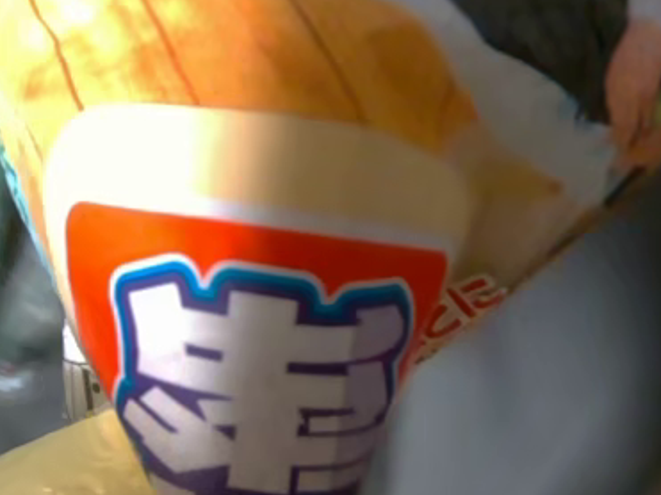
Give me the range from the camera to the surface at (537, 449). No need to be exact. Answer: 166 mm
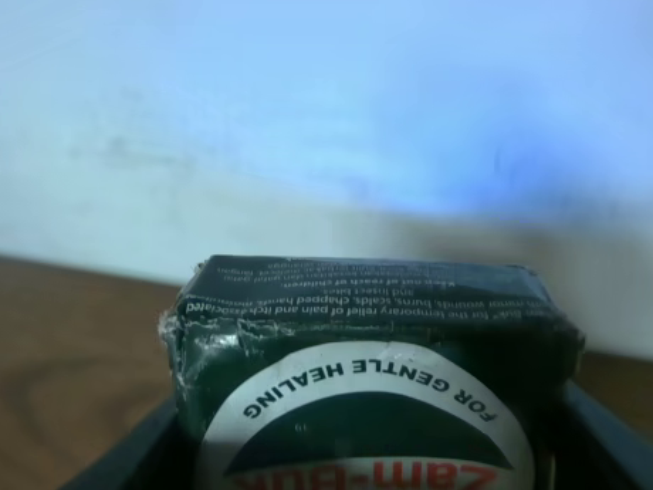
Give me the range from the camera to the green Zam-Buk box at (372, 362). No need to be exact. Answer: 67 mm
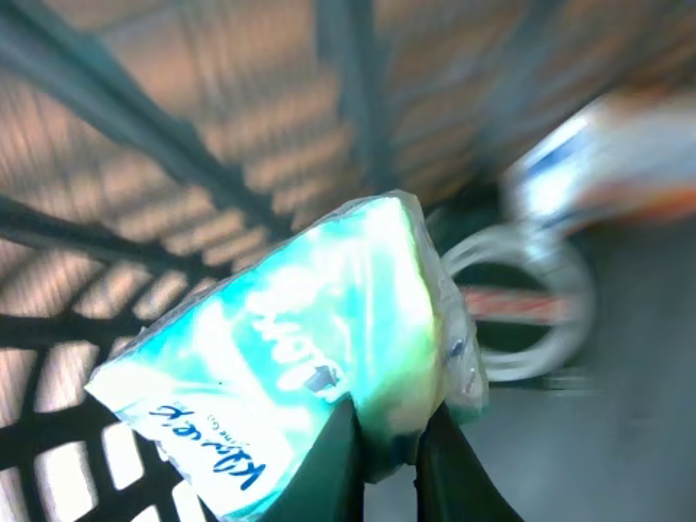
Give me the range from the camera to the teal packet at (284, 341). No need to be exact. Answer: 97 mm
